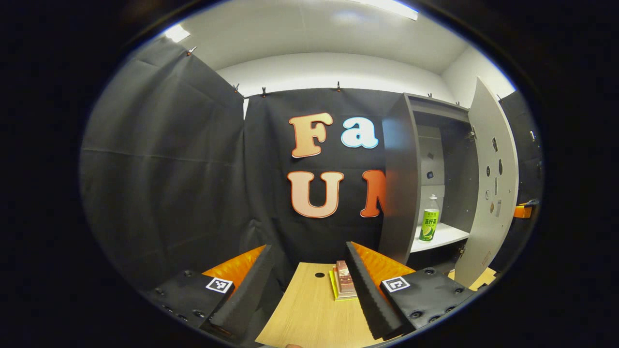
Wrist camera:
point (x=379, y=101) depth value	36.8 in
point (x=379, y=101) distance from point (x=277, y=82)	34.8 in
which nearer point (x=387, y=101) or point (x=389, y=247)	point (x=389, y=247)
measured distance point (x=387, y=101) to point (x=281, y=290)	79.2 in
depth of point (x=281, y=290)	40.3 in
point (x=277, y=82) range from camera	44.5 in
3D distance between point (x=305, y=130) and point (x=305, y=240)	32.4 in
point (x=305, y=240) depth estimate	37.0 in
